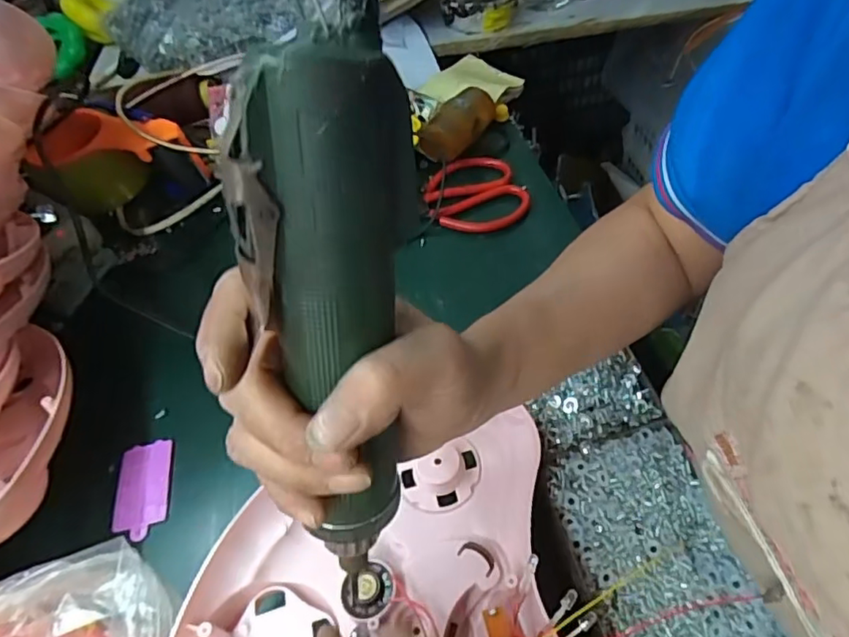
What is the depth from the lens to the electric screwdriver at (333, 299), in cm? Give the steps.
Opposite edges: (302, 36), (364, 558)
Real span across the view ≈ 18.3 cm
Span in pixels = sqrt((364 - 302)^2 + (558 - 36)^2) = 526 px
Focal length ≈ 570 px
Depth = focal length * real span / span in pixels = 570 * 18.3 / 526 = 19.8 cm
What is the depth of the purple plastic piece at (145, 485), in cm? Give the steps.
Opposite edges: (150, 443), (136, 543)
Real span across the view ≈ 7.2 cm
Span in pixels = sqrt((150 - 136)^2 + (543 - 443)^2) = 101 px
Depth = focal length * real span / span in pixels = 570 * 7.2 / 101 = 40.6 cm
